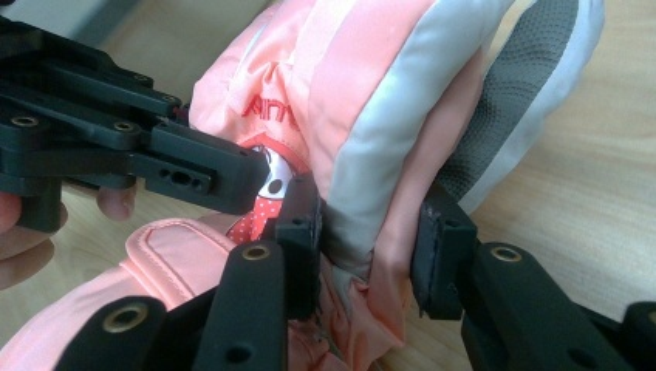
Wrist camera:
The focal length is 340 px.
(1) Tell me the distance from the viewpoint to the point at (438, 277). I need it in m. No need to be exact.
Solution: 0.08 m
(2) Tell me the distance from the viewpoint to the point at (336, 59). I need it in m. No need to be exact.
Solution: 0.07 m
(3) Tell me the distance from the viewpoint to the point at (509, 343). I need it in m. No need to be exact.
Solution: 0.05 m
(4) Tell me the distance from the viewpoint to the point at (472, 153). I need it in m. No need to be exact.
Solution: 0.10 m
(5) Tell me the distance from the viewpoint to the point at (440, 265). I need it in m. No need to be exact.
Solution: 0.08 m
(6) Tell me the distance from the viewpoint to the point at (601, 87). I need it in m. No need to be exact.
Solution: 0.16 m
